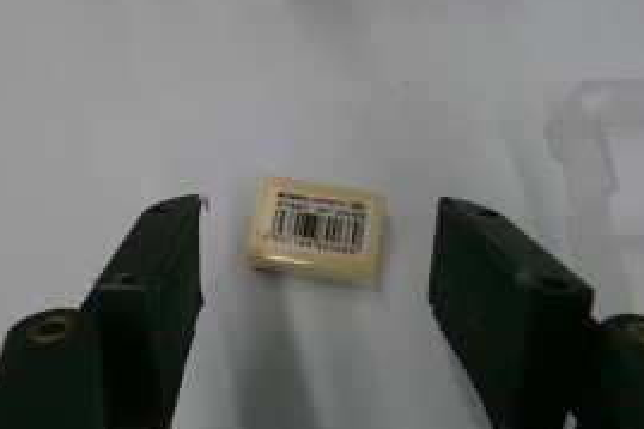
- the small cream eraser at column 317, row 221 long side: 3.2 centimeters
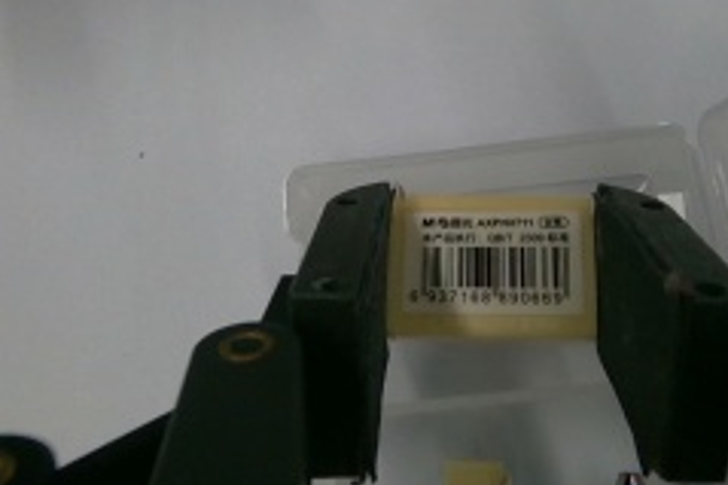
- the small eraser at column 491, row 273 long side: 2.6 centimeters
